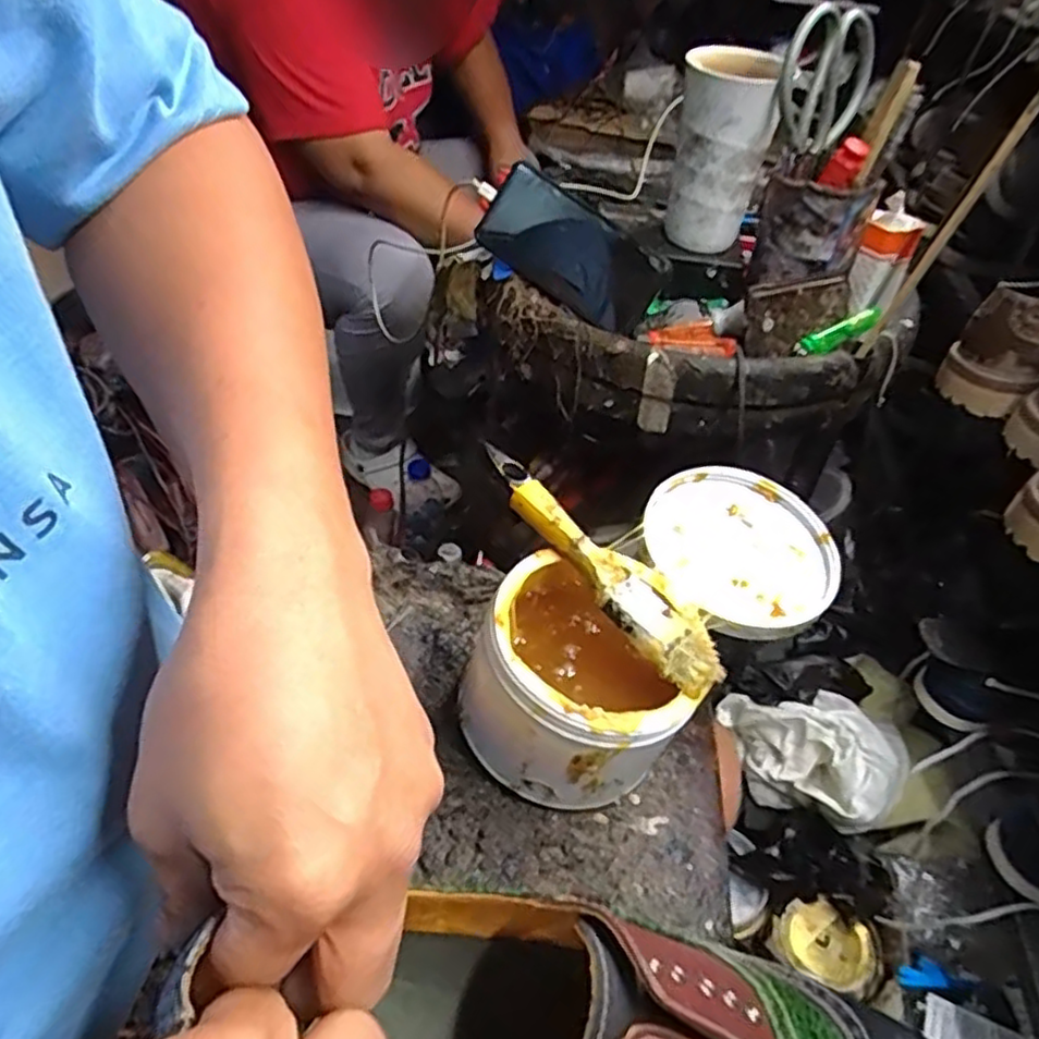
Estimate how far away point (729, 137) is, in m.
0.56
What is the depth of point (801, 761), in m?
0.72
